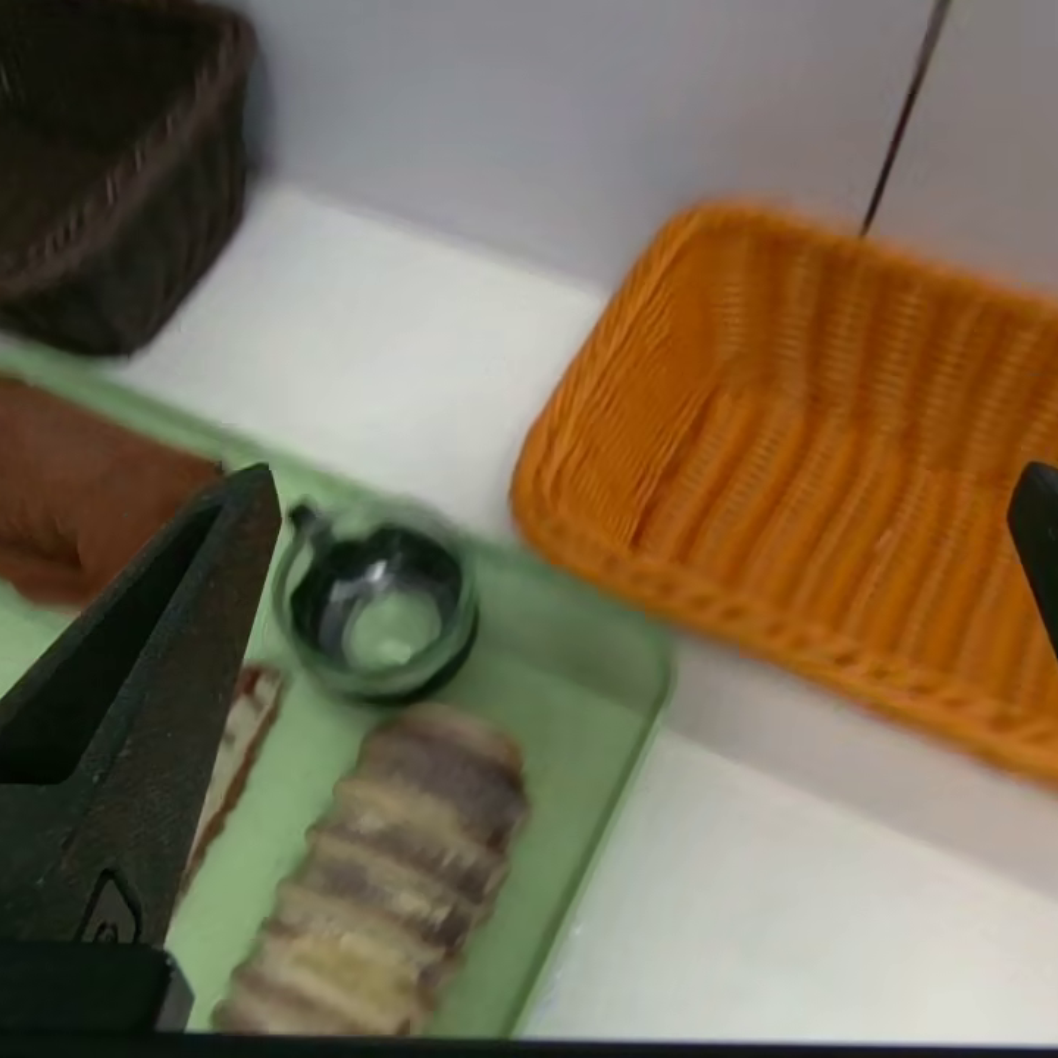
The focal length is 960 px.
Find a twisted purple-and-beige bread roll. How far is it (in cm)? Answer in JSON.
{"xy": [384, 901], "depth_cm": 30.6}
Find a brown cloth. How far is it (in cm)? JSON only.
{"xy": [18, 479], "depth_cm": 37.2}
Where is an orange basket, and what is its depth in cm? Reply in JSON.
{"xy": [808, 406], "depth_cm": 45.3}
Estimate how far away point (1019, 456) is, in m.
0.422
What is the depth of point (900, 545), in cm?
41.5
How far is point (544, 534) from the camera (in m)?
0.329
